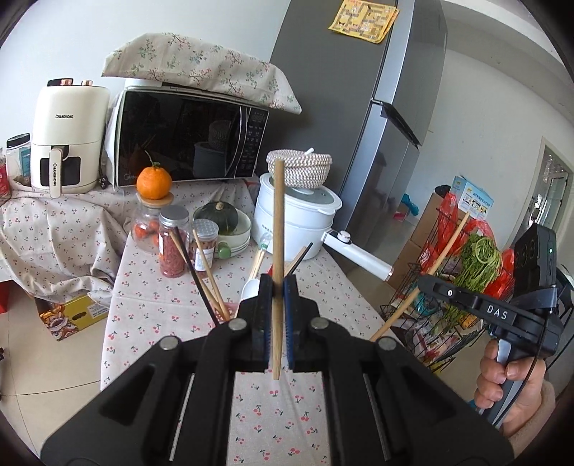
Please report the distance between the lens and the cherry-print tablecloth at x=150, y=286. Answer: 0.381 m
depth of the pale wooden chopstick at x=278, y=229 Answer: 0.139 m
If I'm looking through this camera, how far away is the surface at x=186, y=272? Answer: 0.452 m
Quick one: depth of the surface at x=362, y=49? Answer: 0.533 m
